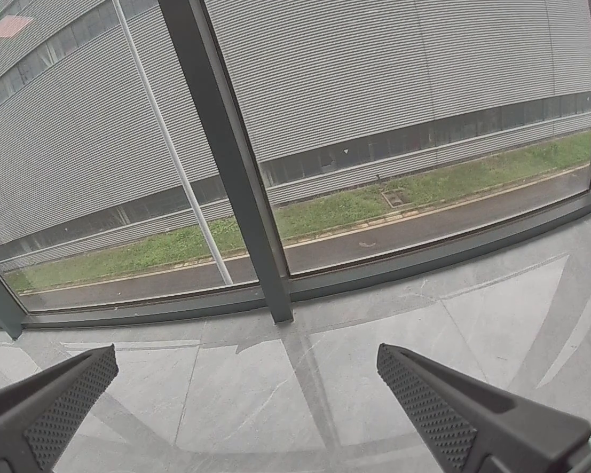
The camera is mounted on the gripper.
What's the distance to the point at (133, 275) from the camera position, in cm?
98.3 centimeters.
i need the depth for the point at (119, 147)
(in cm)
70.7 centimeters.
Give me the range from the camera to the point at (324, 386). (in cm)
69.0 centimeters.
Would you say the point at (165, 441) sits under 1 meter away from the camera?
Yes.
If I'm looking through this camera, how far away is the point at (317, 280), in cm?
96.6 centimeters.
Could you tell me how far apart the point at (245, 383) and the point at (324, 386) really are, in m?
0.220 meters.
